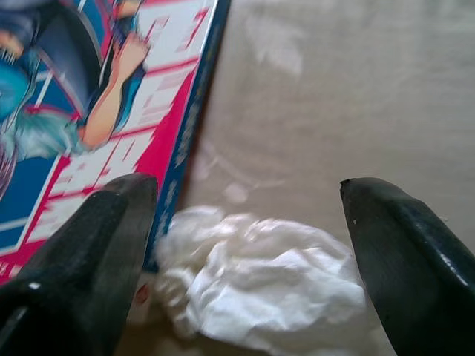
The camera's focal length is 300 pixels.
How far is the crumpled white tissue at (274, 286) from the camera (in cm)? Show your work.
Actual size: about 6.7 cm
Edges: (159, 266), (366, 303)
Size in pixels = sqrt((366 - 159)^2 + (303 - 266)^2) = 210 px
Depth = focal length * actual size / size in pixels = 300 * 6.7 / 210 = 9.6 cm
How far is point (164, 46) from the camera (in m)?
0.142
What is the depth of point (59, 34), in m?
0.141
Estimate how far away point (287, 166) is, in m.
0.138
